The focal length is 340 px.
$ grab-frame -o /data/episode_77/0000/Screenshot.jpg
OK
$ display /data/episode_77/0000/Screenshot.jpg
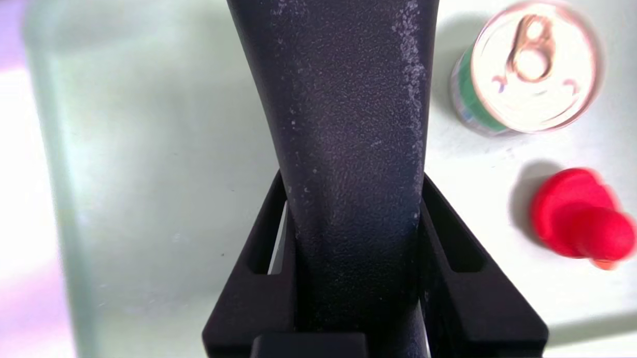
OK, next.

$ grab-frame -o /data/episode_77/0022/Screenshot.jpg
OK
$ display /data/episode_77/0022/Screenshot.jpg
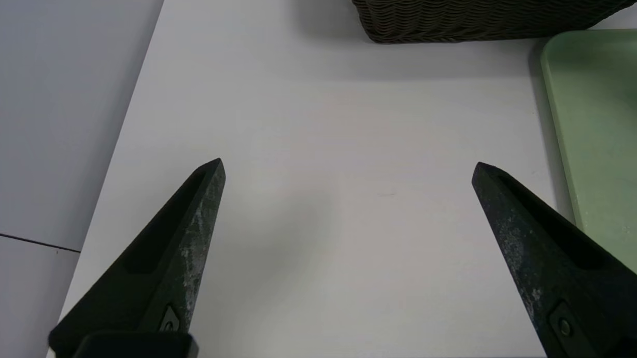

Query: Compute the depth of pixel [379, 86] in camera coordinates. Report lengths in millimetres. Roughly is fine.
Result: 341 millimetres
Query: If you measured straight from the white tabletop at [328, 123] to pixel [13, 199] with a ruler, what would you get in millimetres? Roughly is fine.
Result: 264 millimetres
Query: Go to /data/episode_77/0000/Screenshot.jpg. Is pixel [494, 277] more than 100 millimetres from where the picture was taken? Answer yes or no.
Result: No
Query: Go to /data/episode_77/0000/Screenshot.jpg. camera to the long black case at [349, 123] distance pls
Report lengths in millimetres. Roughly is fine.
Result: 75 millimetres
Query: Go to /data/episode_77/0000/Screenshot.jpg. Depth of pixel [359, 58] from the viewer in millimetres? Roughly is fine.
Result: 70 millimetres
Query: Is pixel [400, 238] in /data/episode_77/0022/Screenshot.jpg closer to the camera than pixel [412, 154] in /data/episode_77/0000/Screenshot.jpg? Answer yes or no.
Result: No
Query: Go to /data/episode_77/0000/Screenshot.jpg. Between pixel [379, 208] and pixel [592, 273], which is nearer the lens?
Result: Pixel [379, 208]
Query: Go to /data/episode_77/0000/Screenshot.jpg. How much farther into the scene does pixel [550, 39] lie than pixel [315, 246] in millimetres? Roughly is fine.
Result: 80 millimetres
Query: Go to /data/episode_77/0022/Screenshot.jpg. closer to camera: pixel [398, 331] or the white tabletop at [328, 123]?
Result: Pixel [398, 331]
